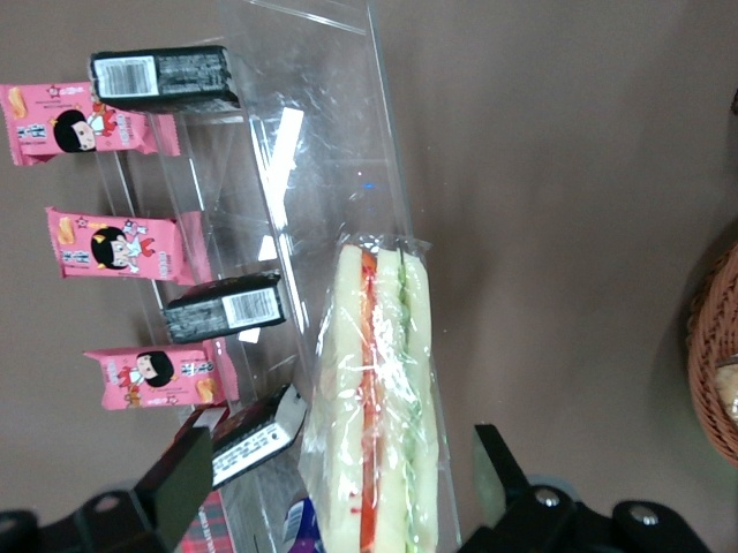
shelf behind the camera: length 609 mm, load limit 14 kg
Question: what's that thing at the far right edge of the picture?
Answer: a brown woven basket

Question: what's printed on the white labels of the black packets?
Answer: barcodes

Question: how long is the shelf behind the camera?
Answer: 609 mm

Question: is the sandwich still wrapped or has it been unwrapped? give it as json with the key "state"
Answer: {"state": "wrapped"}

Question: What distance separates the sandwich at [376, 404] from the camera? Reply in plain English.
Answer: Along the camera's viewing axis, the sandwich at [376, 404] is 0.197 metres out.

